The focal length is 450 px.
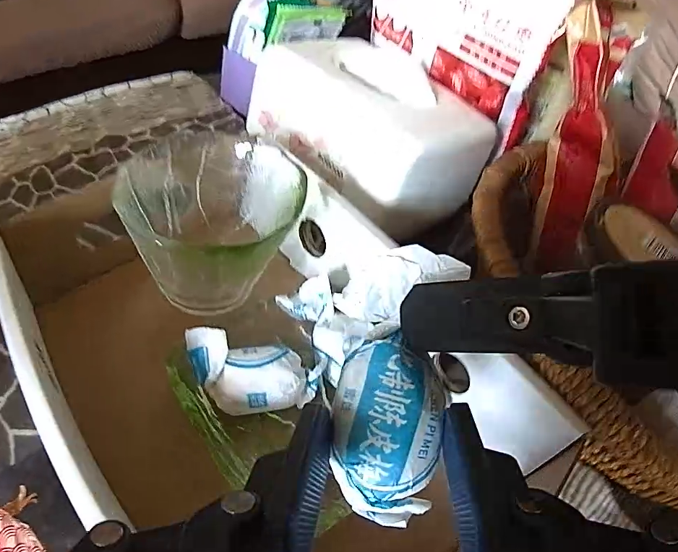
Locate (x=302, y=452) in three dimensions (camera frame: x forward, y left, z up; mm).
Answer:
(95, 9, -39)

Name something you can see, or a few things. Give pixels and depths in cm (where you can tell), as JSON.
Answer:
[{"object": "crumpled wrapper", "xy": [368, 291], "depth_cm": 16.1}, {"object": "white tissue box", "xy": [376, 124], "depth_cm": 25.8}, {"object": "blue-and-white wrapped candy", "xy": [383, 457], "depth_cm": 10.8}, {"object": "wicker basket", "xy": [629, 435], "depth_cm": 15.7}, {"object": "glass bowl", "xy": [209, 226]}]

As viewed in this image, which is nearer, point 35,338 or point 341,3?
point 35,338

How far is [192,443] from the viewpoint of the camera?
192mm

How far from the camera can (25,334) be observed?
0.493ft

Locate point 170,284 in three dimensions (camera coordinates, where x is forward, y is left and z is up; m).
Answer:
(0.218, 0.087, -0.003)

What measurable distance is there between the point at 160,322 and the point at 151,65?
31.87 inches

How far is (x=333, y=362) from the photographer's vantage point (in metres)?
0.21

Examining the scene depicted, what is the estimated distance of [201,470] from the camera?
185 mm

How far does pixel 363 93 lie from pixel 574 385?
0.21 metres

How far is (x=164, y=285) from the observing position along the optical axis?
0.22 metres

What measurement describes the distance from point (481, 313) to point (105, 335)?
20.3 cm

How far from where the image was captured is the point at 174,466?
0.18m

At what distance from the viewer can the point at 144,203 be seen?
8.50 inches

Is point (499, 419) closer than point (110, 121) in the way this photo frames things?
Yes

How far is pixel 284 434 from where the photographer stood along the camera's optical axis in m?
0.20

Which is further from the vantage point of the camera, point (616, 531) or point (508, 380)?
point (508, 380)

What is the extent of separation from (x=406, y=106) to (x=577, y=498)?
0.26 metres
